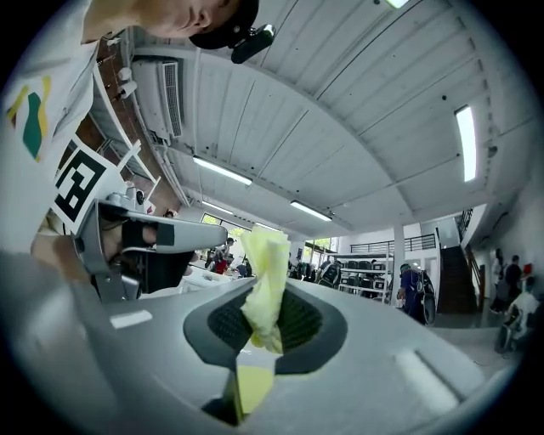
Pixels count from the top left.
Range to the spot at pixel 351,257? 3.03 m
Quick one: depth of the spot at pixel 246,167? 2.51 m
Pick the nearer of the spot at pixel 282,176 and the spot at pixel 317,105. The spot at pixel 317,105
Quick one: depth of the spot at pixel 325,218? 2.91 m
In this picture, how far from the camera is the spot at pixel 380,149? 1.30 m
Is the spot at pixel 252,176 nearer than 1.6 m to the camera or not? No
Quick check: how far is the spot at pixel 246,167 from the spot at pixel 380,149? 2.31 m
